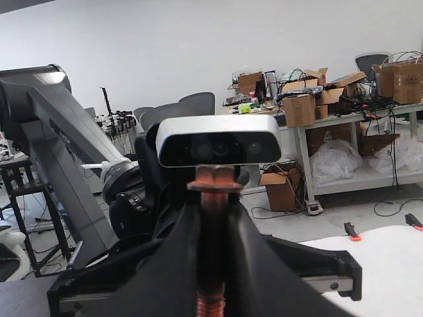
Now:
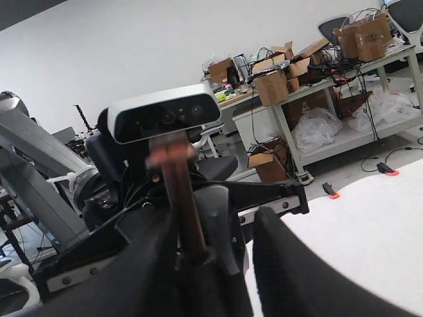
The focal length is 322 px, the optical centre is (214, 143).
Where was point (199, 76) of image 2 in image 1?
[227, 84]
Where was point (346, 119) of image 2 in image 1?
[367, 157]
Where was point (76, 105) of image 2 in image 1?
[102, 88]
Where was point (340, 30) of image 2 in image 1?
[379, 67]
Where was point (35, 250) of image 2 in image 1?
[33, 220]
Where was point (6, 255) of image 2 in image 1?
[4, 219]
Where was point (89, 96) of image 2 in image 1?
[117, 81]
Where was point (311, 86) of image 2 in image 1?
[340, 116]
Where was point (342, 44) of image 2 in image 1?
[378, 81]
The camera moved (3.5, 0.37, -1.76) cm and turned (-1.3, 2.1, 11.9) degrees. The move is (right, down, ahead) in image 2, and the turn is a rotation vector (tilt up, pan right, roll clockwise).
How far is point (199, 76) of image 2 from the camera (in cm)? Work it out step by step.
Match in image 1: (227, 84)
Lens distortion: small
Corrected for the turn = (227, 84) rotated by (1.3, -2.1, -11.9) degrees = (202, 76)
Disparity in x = 202 − 199 = 3 px, too small to triangulate
Depth ≈ 356.1 cm
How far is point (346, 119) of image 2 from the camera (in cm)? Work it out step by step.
Match in image 1: (367, 157)
Lens distortion: small
Corrected for the turn = (367, 157) rotated by (1.3, -2.1, -11.9) degrees = (352, 119)
Disparity in x = 352 − 346 = 6 px, too small to triangulate
Depth ≈ 244.2 cm
